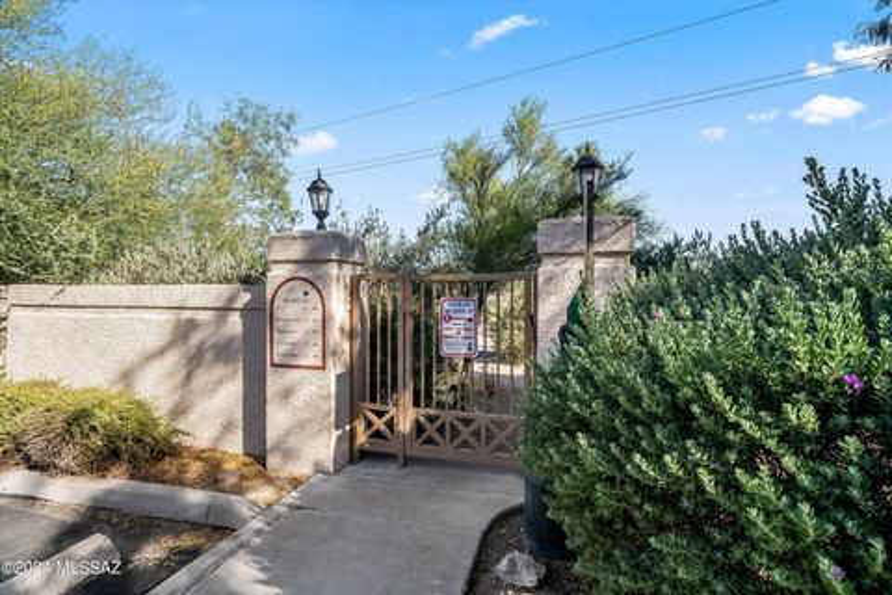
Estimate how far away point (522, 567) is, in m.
3.215
